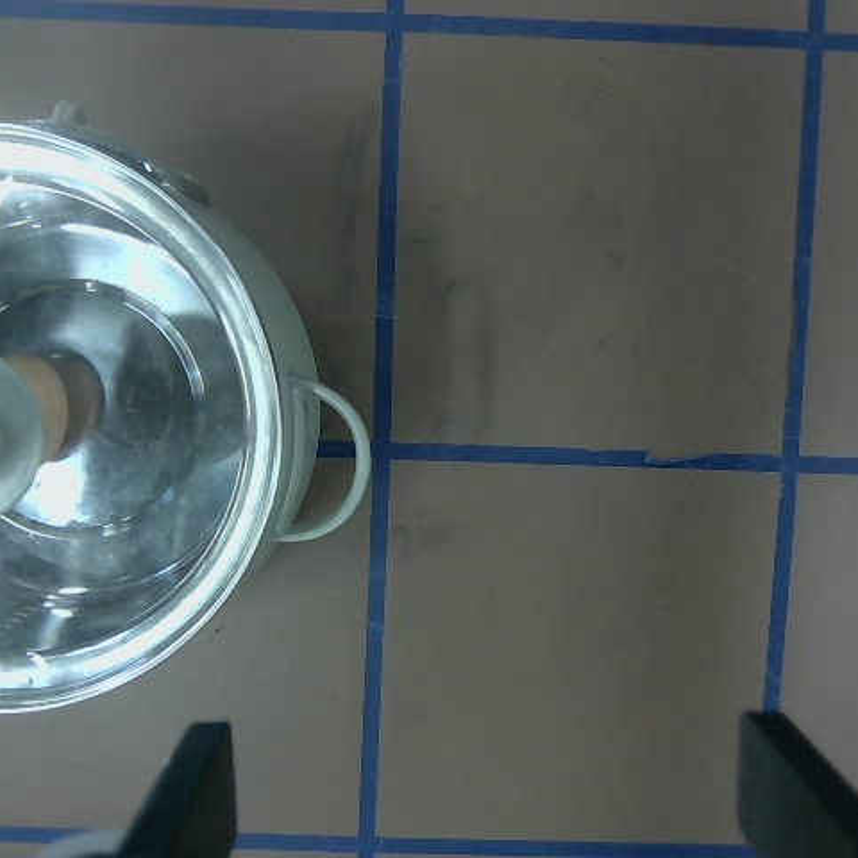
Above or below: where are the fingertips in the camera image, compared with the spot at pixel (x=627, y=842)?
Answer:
The fingertips appear above the spot at pixel (x=627, y=842) in the camera image.
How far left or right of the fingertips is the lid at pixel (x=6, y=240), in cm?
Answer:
My estimate is 20.6 cm left.
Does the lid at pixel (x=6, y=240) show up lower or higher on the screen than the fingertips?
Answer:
The lid at pixel (x=6, y=240) is higher in the image.
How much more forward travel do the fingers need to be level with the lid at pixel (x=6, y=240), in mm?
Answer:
The lid at pixel (x=6, y=240): 241 mm.
